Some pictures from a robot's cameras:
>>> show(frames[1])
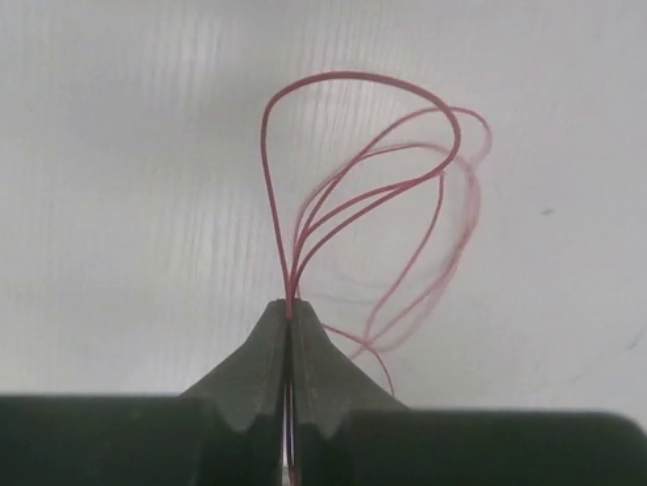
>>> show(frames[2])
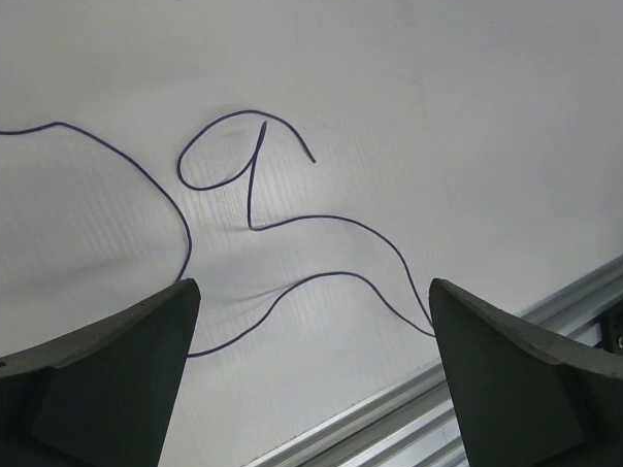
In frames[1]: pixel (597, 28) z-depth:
25.4 cm.
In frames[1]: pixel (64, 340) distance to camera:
27.3 cm.
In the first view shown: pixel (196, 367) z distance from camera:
28.8 cm.
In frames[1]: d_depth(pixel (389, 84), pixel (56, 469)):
22.1 cm.
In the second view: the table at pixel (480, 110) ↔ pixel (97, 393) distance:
34.8 cm.
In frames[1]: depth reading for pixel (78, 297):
26.6 cm.
